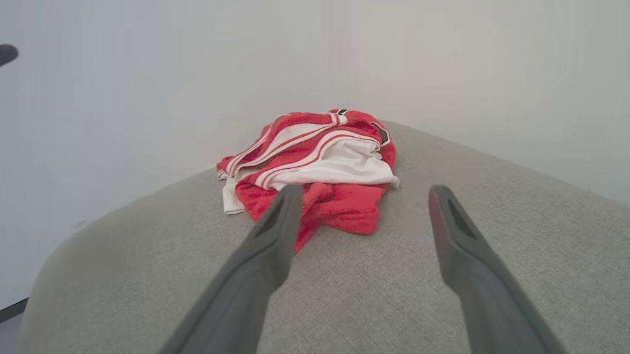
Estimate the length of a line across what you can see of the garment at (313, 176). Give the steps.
True size ≈ 20.2 cm
Edges: (223, 199), (394, 157)
Size in pixels = √((394 − 223)² + (199 − 157)²) = 176 px
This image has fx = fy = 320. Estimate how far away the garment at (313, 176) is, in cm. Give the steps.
Distance = focal length × true size / size in pixels = 320 × 20.2 / 176 = 36.7 cm
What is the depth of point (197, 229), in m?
0.34
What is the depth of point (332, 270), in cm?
26.1
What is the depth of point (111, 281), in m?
0.29
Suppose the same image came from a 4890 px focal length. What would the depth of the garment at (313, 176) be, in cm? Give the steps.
Distance = focal length × true size / size in pixels = 4890 × 20.2 / 176 = 561.2 cm
